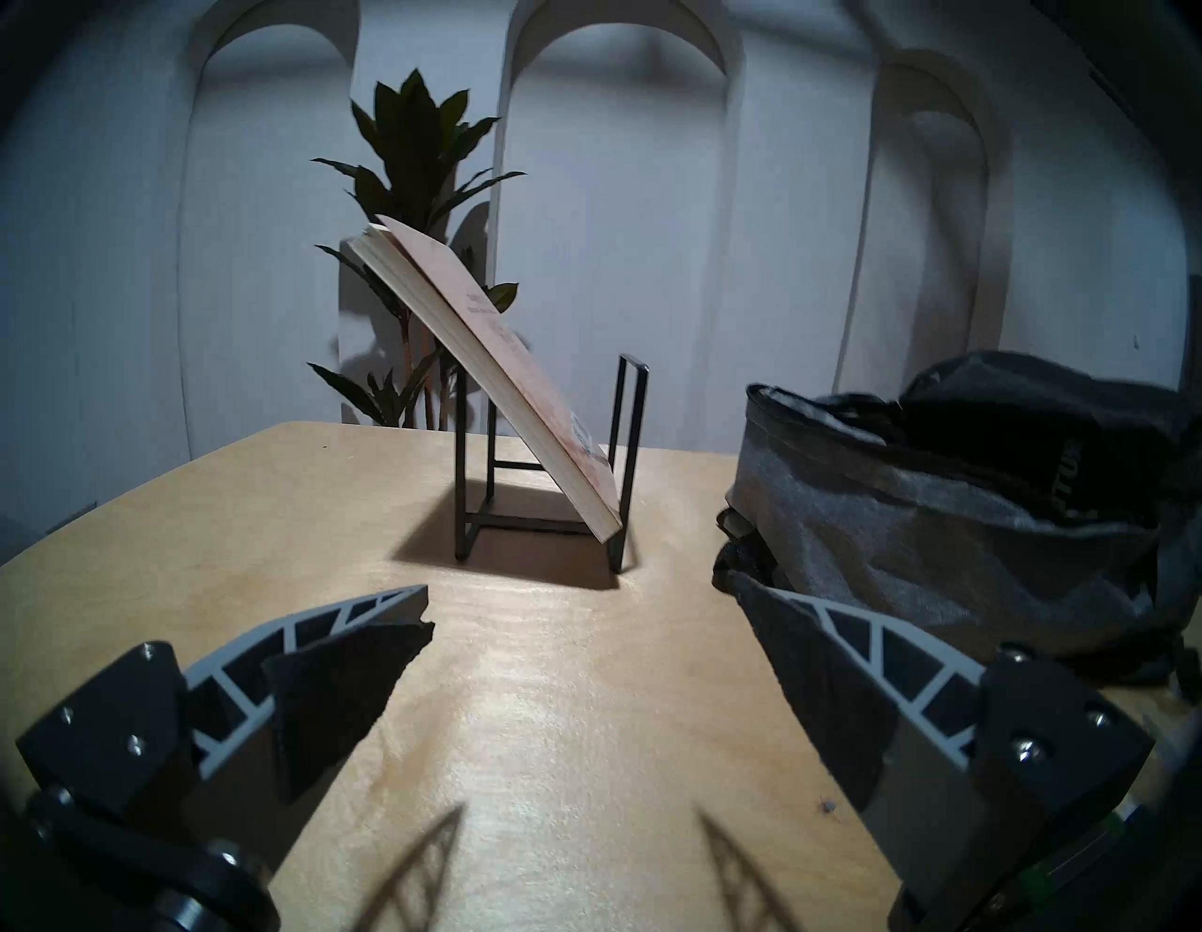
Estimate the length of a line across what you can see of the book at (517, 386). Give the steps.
Physical size ≈ 21.4 cm
Edge pixels: (379, 224), (618, 504)
Apparent size = √((618 − 379)² + (504 − 224)²) = 368 px
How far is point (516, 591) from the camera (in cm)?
27.9
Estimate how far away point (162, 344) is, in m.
1.49
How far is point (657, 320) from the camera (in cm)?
173.2
